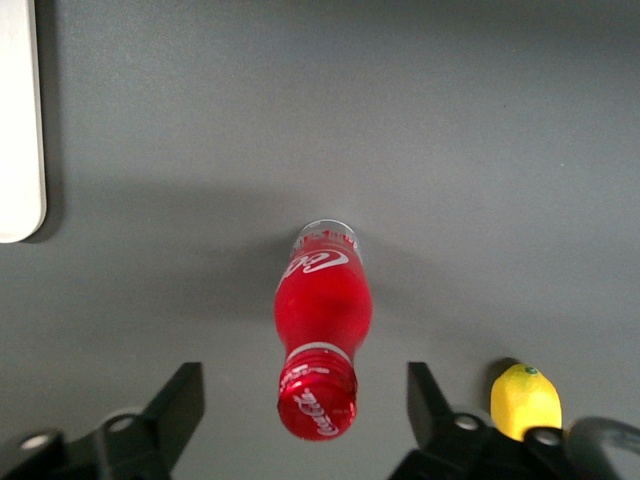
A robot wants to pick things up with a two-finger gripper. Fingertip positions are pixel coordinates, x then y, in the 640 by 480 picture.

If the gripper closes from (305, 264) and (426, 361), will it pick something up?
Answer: No

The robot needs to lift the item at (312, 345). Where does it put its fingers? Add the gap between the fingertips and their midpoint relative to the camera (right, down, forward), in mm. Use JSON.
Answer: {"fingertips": [[259, 338], [380, 344]], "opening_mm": 48, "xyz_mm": [-2, 40, 152]}

